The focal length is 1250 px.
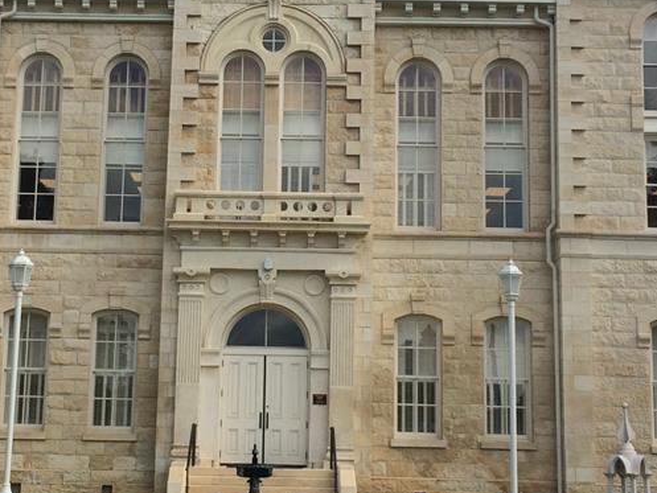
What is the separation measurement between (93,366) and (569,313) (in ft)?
34.2

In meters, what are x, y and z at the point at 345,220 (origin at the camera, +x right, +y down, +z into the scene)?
(0.36, -0.57, 26.64)

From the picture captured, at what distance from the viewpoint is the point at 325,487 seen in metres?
25.5

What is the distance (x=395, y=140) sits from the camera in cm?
2872

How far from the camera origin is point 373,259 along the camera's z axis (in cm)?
2800

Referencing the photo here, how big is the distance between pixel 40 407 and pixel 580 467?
460 inches

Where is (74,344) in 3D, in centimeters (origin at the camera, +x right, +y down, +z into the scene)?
(-558, 215, 2741)

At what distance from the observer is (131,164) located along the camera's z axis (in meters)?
28.3

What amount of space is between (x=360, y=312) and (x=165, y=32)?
778cm

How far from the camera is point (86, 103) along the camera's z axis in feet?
92.8

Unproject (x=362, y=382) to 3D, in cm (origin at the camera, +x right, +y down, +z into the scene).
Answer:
(72, 289, 2698)

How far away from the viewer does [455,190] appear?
93.3 feet

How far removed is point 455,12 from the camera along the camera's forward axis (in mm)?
28783

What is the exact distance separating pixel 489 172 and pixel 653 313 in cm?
473

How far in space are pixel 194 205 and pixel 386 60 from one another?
5.83 metres

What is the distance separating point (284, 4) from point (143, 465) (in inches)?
418

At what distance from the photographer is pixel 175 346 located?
2673cm

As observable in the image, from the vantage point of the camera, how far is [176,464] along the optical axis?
25489mm
